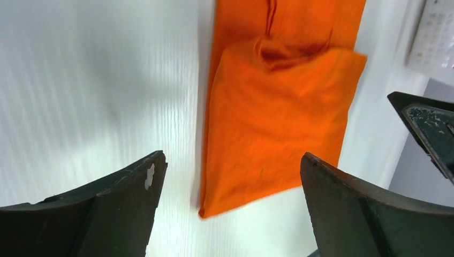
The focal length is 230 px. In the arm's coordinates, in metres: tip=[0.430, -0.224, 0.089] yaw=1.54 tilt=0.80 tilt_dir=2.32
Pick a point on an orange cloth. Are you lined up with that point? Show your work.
Orange cloth: at (286, 72)
Going straight down, the gripper lands at: (183, 129)
Error right in the image ≈ 0.111 m
Error up in the image ≈ 0.043 m
Image right, in the arm's axes = (cos(yaw), sin(yaw)) = (cos(1.54), sin(1.54)) = (0.031, 1.000)
Image up, in the arm's axes = (-sin(yaw), cos(yaw)) = (-1.000, 0.031)
Move = error right × image right + error up × image up = 0.111 × (0.031, 1.000) + 0.043 × (-1.000, 0.031) = (-0.040, 0.112) m
New position = tip + move = (0.430, -0.224) + (-0.040, 0.112) = (0.390, -0.112) m
Length of the move = √((-0.040)² + 0.112²) = 0.119 m
Lined up (within 0.02 m)? 0.119 ≥ 0.02, so no
